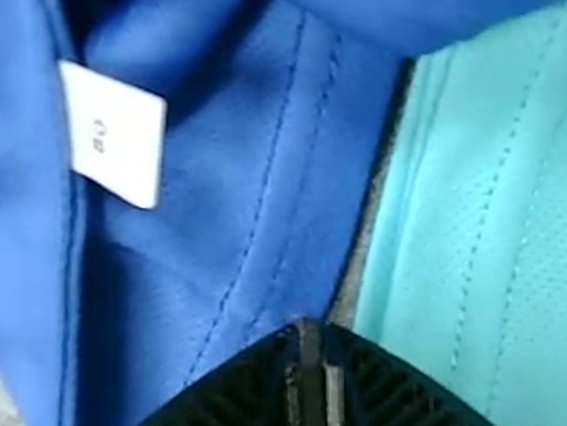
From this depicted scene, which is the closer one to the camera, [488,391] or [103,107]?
[103,107]

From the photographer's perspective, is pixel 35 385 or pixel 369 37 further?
pixel 35 385

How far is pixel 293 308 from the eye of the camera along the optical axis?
11.8cm

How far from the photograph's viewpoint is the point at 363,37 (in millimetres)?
86

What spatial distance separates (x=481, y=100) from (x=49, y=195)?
0.205ft

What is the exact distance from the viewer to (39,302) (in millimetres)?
107

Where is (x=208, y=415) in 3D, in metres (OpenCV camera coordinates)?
(-0.010, 0.027, 0.102)

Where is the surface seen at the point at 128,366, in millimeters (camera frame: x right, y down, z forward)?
(-24, 24, 120)

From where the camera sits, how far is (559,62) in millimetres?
110

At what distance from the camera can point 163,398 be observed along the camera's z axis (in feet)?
0.398

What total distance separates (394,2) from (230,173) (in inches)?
1.63

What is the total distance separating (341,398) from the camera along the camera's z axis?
0.112 m

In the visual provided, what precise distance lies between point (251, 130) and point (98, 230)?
0.085ft

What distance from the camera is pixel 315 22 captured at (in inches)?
4.23

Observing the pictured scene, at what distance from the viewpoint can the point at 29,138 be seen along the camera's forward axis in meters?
0.102

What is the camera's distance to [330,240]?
116mm

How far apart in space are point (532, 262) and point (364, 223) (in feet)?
0.088

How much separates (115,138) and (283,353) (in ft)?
0.134

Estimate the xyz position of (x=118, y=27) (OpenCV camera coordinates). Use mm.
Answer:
(-22, -25, 104)
